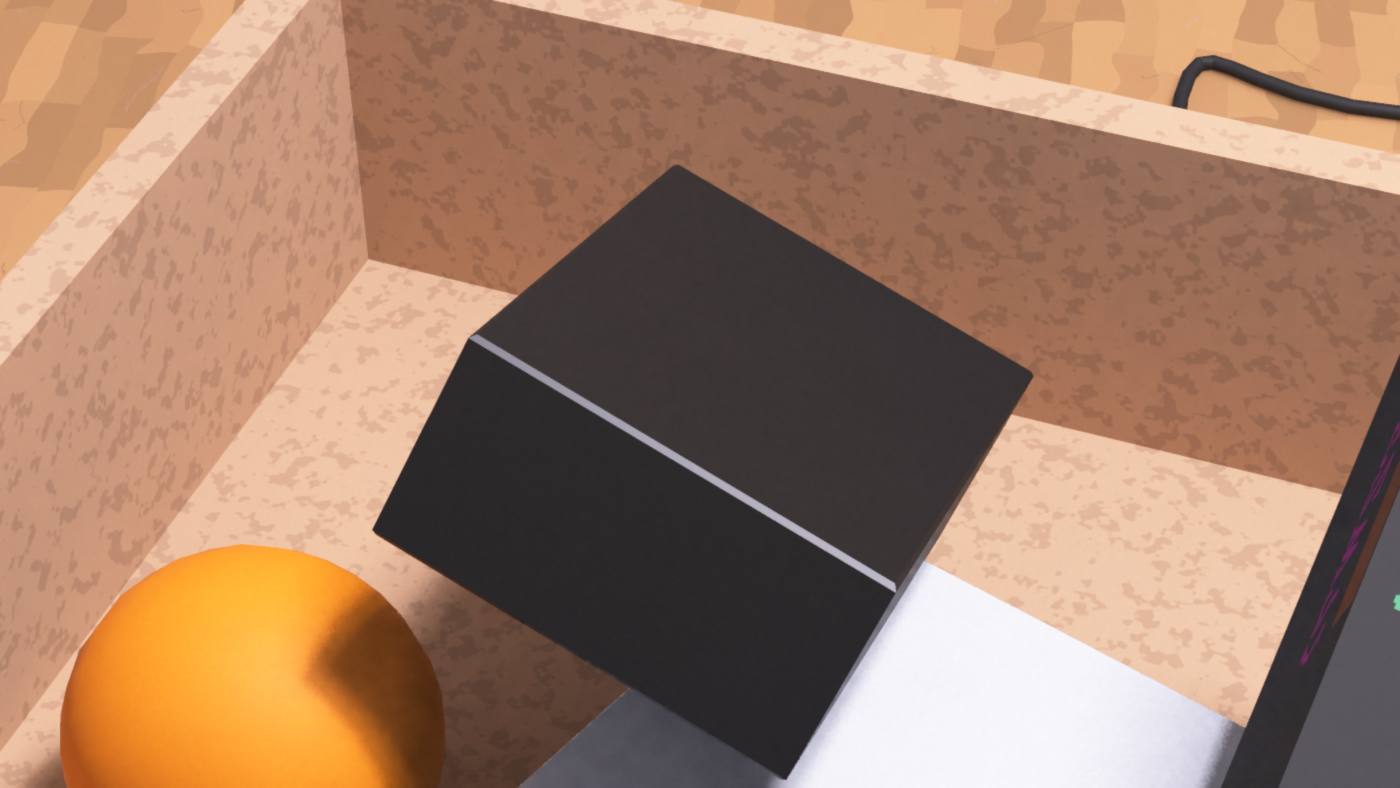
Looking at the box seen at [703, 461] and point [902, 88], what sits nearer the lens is the box seen at [703, 461].
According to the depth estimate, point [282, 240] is 66.1 cm from the camera.
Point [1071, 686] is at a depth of 55.2 cm.
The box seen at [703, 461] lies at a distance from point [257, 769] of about 9.3 cm.
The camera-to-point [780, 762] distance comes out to 49.8 cm.
